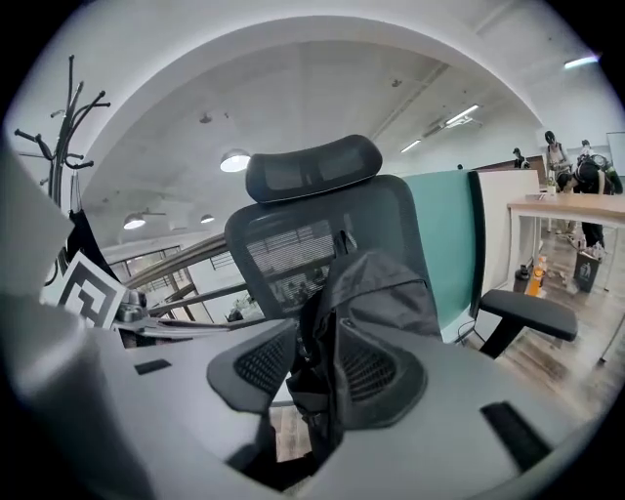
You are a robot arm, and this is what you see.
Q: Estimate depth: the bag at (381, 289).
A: 243 mm
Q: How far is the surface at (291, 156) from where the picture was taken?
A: 363 mm
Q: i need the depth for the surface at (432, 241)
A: 500 mm
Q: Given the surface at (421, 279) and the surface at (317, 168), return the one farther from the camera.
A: The surface at (317, 168)
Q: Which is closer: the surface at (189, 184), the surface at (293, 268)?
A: The surface at (293, 268)
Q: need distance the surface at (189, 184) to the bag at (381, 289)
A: 5010 mm
